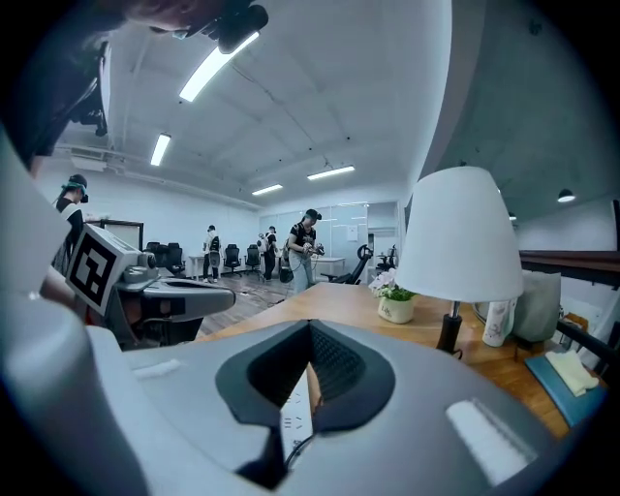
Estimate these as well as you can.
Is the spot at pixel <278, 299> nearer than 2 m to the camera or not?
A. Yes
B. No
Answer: B.
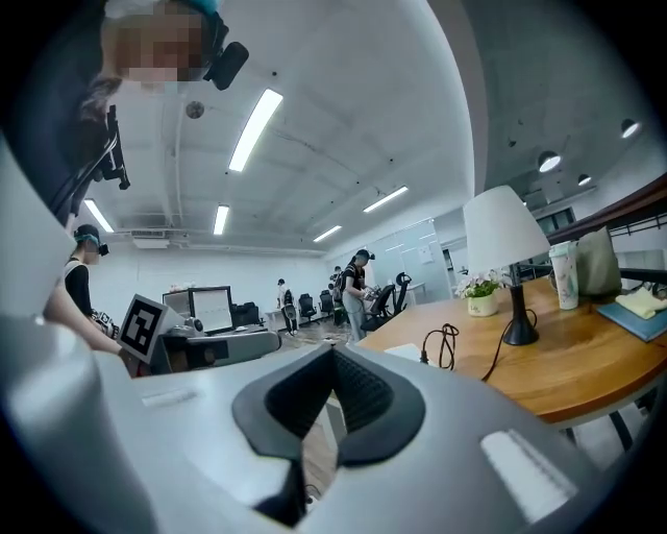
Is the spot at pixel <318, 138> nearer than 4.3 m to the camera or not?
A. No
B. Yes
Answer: B.
